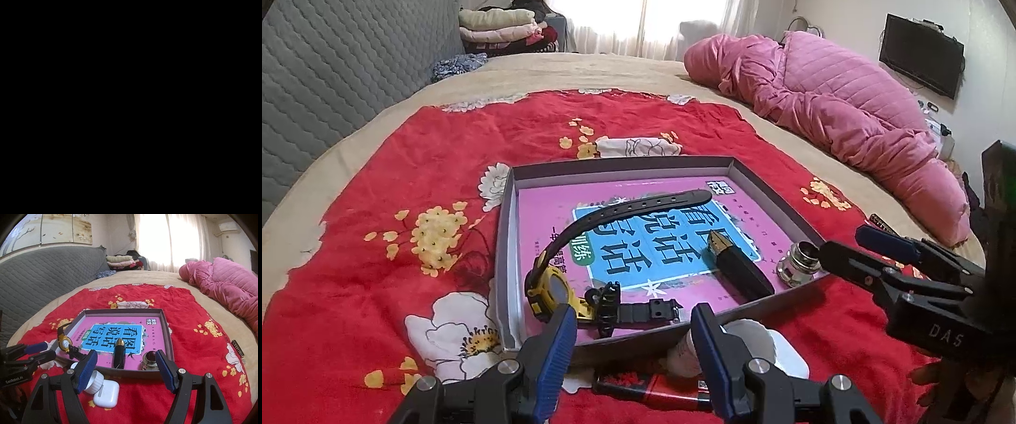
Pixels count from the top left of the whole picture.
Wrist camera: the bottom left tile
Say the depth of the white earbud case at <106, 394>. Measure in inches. Maybe 5.6 inches.
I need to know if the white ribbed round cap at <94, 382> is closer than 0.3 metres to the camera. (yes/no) Yes.
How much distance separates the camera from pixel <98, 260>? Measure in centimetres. Close to 135.9 centimetres.
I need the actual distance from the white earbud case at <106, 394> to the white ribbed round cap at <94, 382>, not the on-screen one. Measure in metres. My estimate is 0.031 metres.
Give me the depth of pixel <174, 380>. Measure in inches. Roughly 2.5 inches from the viewpoint.
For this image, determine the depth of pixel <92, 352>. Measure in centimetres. The depth is 10.6 centimetres.
